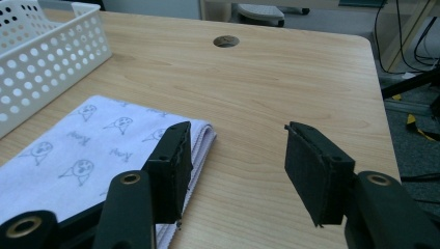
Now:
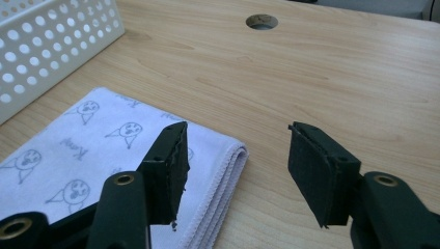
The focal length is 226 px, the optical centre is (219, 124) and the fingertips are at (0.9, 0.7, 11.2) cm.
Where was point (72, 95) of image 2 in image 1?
[69, 106]
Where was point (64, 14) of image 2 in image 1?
[63, 41]
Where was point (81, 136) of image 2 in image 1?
[84, 129]
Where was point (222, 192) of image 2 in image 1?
[196, 164]
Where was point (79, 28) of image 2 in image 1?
[74, 52]
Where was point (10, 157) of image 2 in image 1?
[27, 148]
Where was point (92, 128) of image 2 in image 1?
[92, 123]
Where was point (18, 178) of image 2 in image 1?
[35, 162]
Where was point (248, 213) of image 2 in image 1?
[217, 176]
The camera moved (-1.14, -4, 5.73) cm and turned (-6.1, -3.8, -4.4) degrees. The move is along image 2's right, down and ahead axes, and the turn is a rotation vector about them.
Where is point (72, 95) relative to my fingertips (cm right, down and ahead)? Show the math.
In image 1: (69, 106)
Lens distortion: small
Corrected for the turn = (69, 106) rotated by (6.1, 3.8, 4.4) degrees = (90, 72)
Shift in y = 72 − 95 = -23 px
Pixels from centre = 72 − 124 = -52 px
Depth = (focal length × move down − pixels from centre × move ahead) ÷ shift = (226 × (-4) − (-52) × 5.73) ÷ (-23) = (-904 − (-297.96)) ÷ (-23) = -606.04 ÷ (-23) = 26.3 cm
Right of the camera ≈ -17.3 cm
Down from the camera ≈ -3.3 cm
Offset = (right, down, depth) − fingertips = (-17.3, -3.3, 26.3) − (0.9, 0.7, 11.2) = (-18.2, -4.0, 15.1) cm
Between the fingers? no
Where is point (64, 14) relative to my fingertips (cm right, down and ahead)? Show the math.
In image 1: (63, 41)
Lens distortion: small
Corrected for the turn = (63, 41) rotated by (6.1, 3.8, 4.4) degrees = (85, 5)
Shift in x = 85 − 64 = 21 px
Pixels from centre = 85 − 219 = -134 px
Depth = (focal length × move right − pixels from centre × move ahead) ÷ shift = (226 × (-1.14) − (-134) × 5.73) ÷ 21 = (-257.64 − (-767.82)) ÷ 21 = 510.18 ÷ 21 = 24.3 cm
Right of the camera ≈ -16.8 cm
Down from the camera ≈ -12.0 cm
Offset = (right, down, depth) − fingertips = (-16.8, -12.0, 24.3) − (0.9, 0.7, 11.2) = (-17.7, -12.7, 13.1) cm
Between the fingers? no
